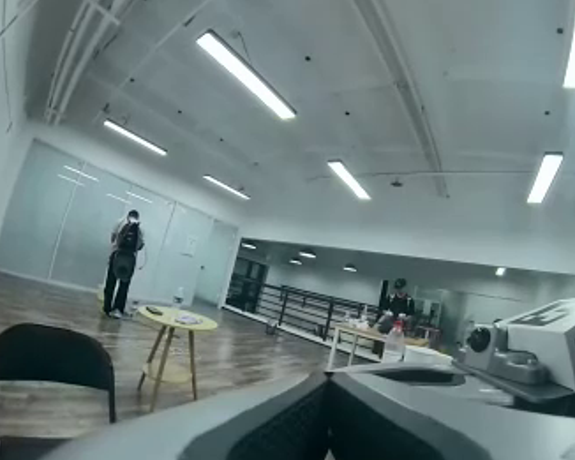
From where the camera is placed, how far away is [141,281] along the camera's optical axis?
17.641ft

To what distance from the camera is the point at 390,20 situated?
5.886ft

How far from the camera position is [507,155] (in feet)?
9.26

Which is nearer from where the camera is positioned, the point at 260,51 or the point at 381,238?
the point at 260,51

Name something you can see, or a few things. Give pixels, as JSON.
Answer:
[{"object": "chair", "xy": [48, 355]}]

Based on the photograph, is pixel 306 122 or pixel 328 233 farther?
pixel 328 233

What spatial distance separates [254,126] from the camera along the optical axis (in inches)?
177.92

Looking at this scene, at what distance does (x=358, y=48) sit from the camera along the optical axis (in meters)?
2.41

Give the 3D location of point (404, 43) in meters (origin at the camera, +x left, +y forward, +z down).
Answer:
(-1.016, 2.019, -1.740)

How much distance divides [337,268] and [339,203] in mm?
1405

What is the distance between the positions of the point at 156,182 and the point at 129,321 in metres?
3.06

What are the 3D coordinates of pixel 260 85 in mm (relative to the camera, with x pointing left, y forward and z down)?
(269, 2269, -1302)

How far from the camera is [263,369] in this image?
10.179 feet

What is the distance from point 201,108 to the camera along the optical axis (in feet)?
14.33

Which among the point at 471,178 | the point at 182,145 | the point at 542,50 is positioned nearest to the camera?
the point at 542,50

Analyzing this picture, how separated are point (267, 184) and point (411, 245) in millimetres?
3988

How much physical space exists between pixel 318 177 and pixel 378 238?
1.90 metres

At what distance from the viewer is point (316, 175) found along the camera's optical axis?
571.9 cm
